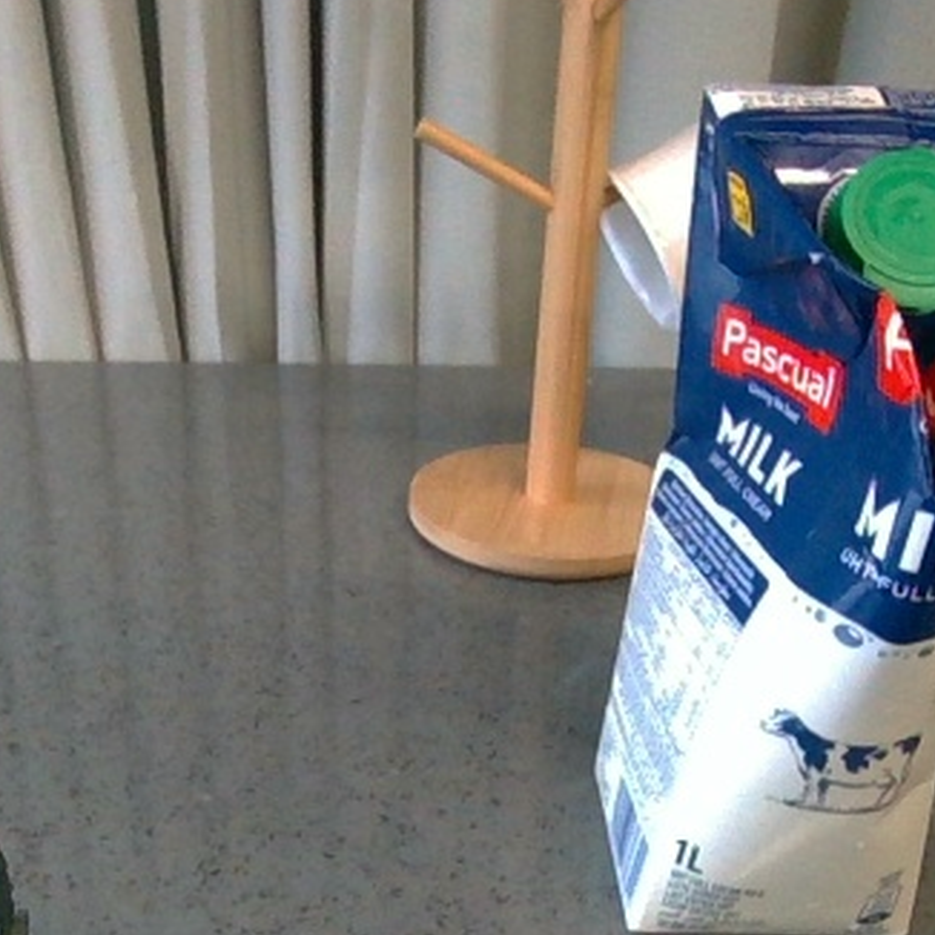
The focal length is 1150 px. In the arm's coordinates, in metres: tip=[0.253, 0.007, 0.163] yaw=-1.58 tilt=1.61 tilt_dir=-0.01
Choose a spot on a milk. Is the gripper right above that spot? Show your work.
Milk: pixel (815, 523)
Spot straight below the gripper: below the image
Offset right in the image ≈ 0.086 m
Offset up in the image ≈ 0.143 m
Image right, in the arm's axes = (cos(yaw), sin(yaw)) = (cos(-1.58), sin(-1.58)) = (-0.009, -1.000)
Image up, in the arm's axes = (-sin(yaw), cos(yaw)) = (1.000, -0.009)
Move = offset right × image right + offset up × image up = 0.086 × (-0.009, -1.000) + 0.143 × (1.000, -0.009) = (0.142, -0.087) m
Goal = tip + move = (0.253, 0.007) + (0.142, -0.087) = (0.395, -0.080) m
Distance to move = √(0.142² + (-0.087)²) = 0.167 m
Lined up (within 0.02 m)? 0.167 ≥ 0.02, so no
